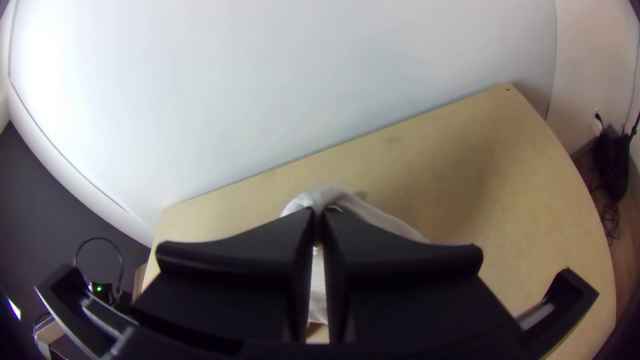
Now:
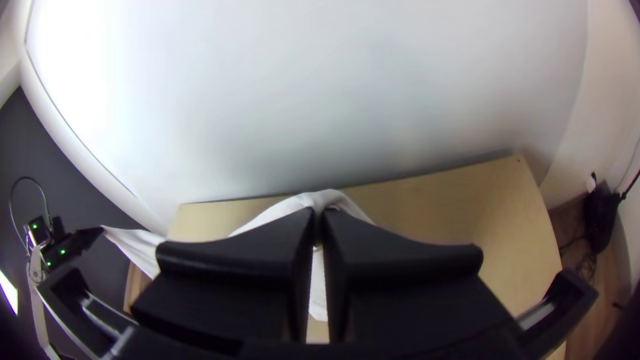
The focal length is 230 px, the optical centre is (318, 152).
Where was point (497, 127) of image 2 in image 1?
[471, 56]
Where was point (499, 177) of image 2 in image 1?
[487, 109]
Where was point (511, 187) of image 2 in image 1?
[505, 117]
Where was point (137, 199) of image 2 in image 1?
[127, 213]
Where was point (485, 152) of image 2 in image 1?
[466, 90]
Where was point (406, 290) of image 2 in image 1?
on the gripper
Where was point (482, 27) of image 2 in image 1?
out of view
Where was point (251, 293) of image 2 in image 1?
on the gripper
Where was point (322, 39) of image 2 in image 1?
out of view
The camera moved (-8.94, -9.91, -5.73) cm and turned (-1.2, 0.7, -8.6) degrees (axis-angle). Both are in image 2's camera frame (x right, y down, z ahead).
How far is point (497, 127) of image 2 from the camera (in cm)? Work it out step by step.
In image 1: (471, 56)
Lens distortion: too large to triangulate
Estimated depth ≈ 43.5 cm
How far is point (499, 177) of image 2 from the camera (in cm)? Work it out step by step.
In image 1: (487, 109)
Lens distortion: too large to triangulate
Estimated depth ≈ 41.1 cm
